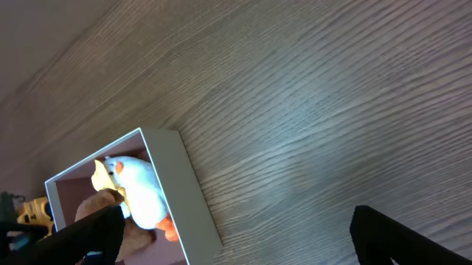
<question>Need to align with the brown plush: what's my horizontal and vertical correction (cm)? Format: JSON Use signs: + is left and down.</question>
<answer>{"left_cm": 14.6, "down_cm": 22.5}</answer>
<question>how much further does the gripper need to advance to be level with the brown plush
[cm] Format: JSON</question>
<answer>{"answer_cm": 18.7}</answer>
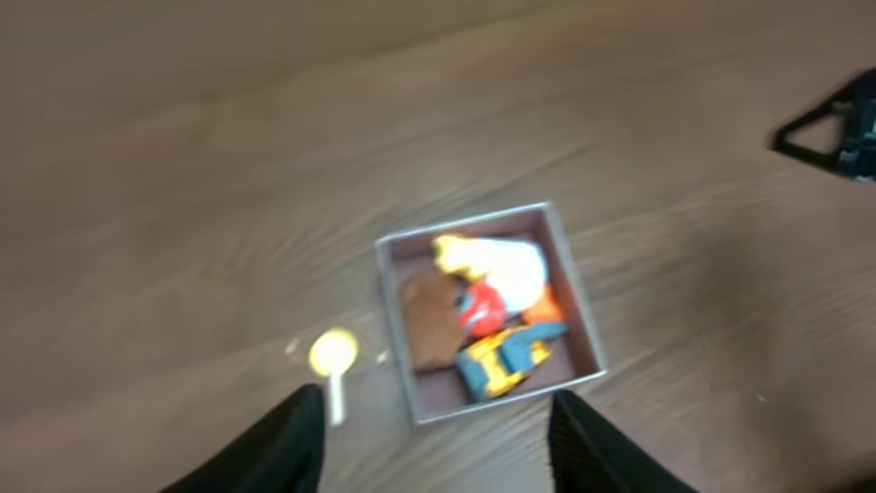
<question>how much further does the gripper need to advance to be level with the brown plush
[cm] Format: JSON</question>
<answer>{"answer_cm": 32.3}</answer>
